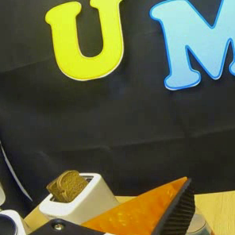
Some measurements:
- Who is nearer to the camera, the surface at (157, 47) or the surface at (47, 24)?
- the surface at (157, 47)
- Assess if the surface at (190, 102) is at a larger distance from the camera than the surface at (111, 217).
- yep
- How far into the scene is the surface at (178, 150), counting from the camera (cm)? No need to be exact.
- about 79 centimetres
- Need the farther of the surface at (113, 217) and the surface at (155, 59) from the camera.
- the surface at (155, 59)
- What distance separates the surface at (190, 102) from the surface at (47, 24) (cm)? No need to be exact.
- about 62 centimetres
